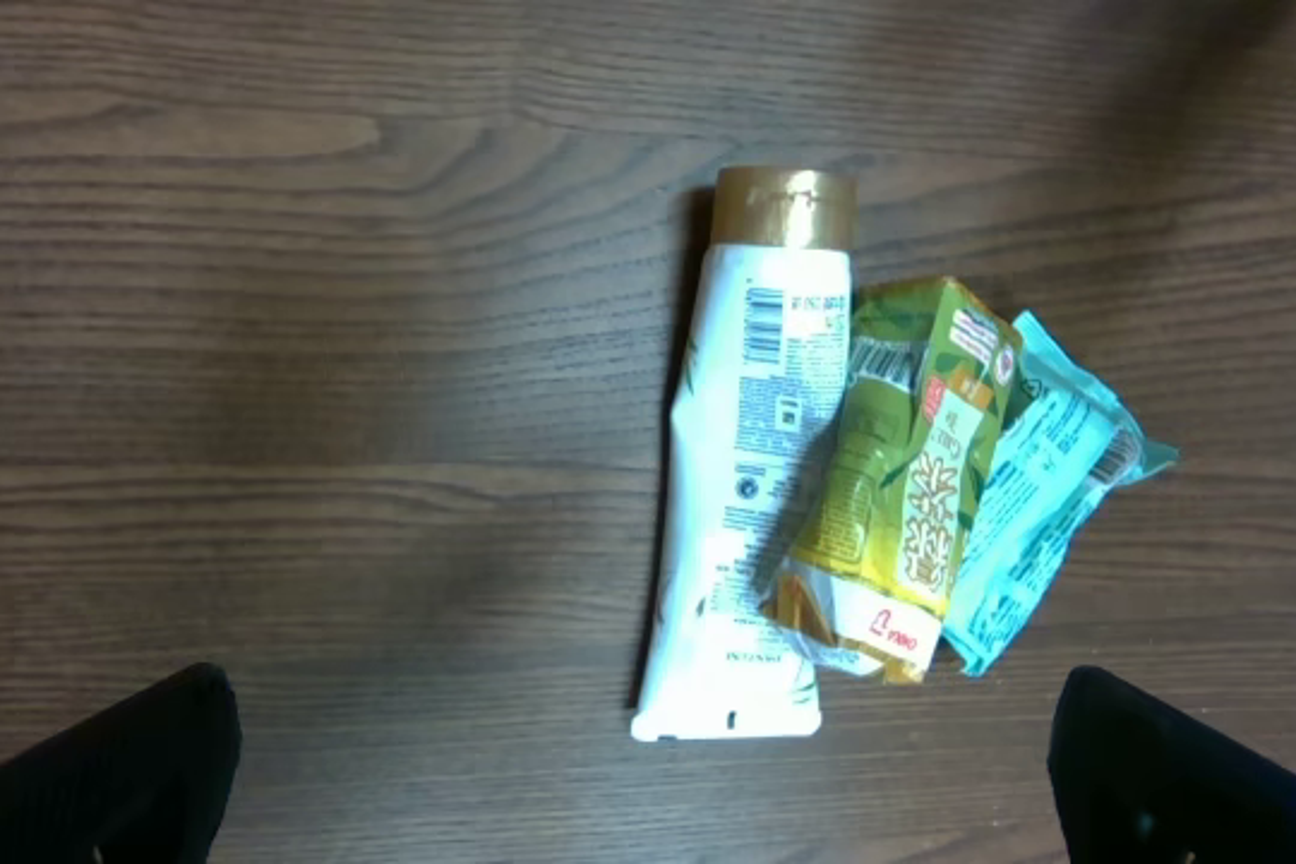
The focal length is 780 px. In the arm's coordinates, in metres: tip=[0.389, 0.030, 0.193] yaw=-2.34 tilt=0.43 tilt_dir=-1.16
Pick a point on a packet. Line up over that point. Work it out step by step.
Packet: at (872, 562)
Where the gripper would land: (536, 495)
Error right in the picture ≈ 0.100 m
Error up in the picture ≈ -0.014 m
Picture right, in the arm's axes = (cos(yaw), sin(yaw)) = (cos(-2.34), sin(-2.34)) = (-0.696, -0.718)
Picture up, in the arm's axes = (-sin(yaw), cos(yaw)) = (0.718, -0.696)
Move = error right × picture right + error up × picture up = 0.100 × (-0.696, -0.718) + (-0.014) × (0.718, -0.696) = (-0.080, -0.062) m
Goal = tip + move = (0.389, 0.030) + (-0.080, -0.062) = (0.309, -0.032) m
Length of the move = √((-0.080)² + (-0.062)²) = 0.101 m
Lined up to begin with (within 0.02 m)? 0.101 ≥ 0.02, so no
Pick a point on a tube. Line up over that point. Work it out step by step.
Tube: at (728, 687)
Where the gripper would land: (536, 495)
Error right in the picture ≈ 0.069 m
Error up in the picture ≈ -0.070 m
Picture right, in the arm's axes = (cos(yaw), sin(yaw)) = (cos(-2.34), sin(-2.34)) = (-0.696, -0.718)
Picture up, in the arm's axes = (-sin(yaw), cos(yaw)) = (0.718, -0.696)
Move = error right × picture right + error up × picture up = 0.069 × (-0.696, -0.718) + (-0.070) × (0.718, -0.696) = (-0.098, -0.001) m
Goal = tip + move = (0.389, 0.030) + (-0.098, -0.001) = (0.291, 0.029) m
Length of the move = √((-0.098)² + (-0.001)²) = 0.098 m
Lined up to begin with (within 0.02 m)? 0.098 ≥ 0.02, so no
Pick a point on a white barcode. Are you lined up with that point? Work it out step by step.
White barcode: at (764, 298)
Where the gripper would land: (536, 495)
Error right in the picture ≈ 0.072 m
Error up in the picture ≈ 0.070 m
Picture right, in the arm's axes = (cos(yaw), sin(yaw)) = (cos(-2.34), sin(-2.34)) = (-0.696, -0.718)
Picture up, in the arm's axes = (-sin(yaw), cos(yaw)) = (0.718, -0.696)
Move = error right × picture right + error up × picture up = 0.072 × (-0.696, -0.718) + 0.070 × (0.718, -0.696) = (0.000, -0.100) m
Goal = tip + move = (0.389, 0.030) + (0.000, -0.100) = (0.389, -0.070) m
Length of the move = √(0.000² + (-0.100)²) = 0.100 m
Lined up (within 0.02 m)? 0.100 ≥ 0.02, so no
